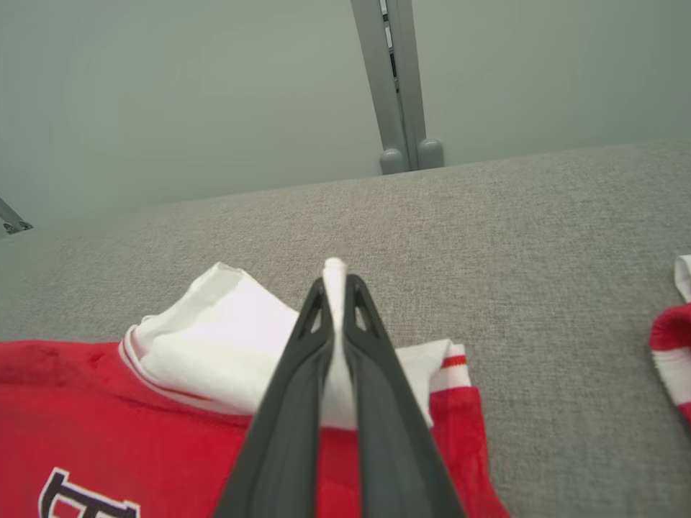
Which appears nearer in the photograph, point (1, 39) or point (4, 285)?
point (4, 285)

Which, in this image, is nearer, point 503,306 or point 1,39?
point 503,306

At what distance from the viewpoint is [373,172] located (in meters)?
0.592

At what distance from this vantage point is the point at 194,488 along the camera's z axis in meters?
0.132

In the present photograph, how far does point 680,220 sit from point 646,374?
10.3 centimetres

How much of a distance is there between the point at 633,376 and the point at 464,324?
0.209 feet

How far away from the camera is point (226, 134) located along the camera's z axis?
1.873ft

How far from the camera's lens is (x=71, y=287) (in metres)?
0.276

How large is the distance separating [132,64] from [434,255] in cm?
55.7

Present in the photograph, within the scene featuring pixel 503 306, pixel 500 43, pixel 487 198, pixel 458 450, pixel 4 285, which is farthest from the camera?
pixel 500 43

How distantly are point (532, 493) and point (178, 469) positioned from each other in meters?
0.131

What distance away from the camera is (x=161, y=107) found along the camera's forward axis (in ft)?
1.792

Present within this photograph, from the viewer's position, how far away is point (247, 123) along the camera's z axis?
1.820ft

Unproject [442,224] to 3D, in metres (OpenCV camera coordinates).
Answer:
(0.061, -0.022, 0.226)

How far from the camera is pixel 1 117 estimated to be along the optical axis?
0.580 metres

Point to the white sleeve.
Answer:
(210, 338)

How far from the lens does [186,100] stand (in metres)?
0.536

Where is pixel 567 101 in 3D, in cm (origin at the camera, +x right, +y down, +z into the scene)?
(29.5, -20.9, 47.5)
